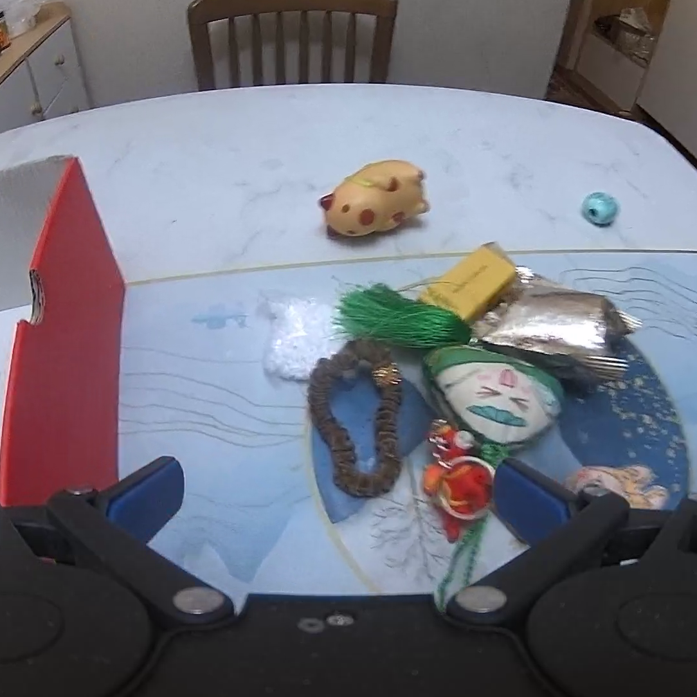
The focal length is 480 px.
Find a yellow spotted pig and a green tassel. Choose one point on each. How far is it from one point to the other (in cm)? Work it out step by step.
Yellow spotted pig: pixel (375, 208), depth ≈ 31.1 cm
Green tassel: pixel (394, 321), depth ≈ 26.1 cm
Gap across the image ≈ 7.9 cm
Depth gap = 31.1 − 26.1 = 5.0 cm
Distance = √(gap across the image² + depth gap²) = √(7.9² + 5.0²) = 9.3 cm
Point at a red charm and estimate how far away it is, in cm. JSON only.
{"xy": [458, 481], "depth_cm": 21.3}
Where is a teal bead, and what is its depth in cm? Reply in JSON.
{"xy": [600, 209], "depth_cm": 36.1}
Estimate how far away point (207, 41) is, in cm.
82.7
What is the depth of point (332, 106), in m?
0.460
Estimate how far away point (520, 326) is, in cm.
26.2
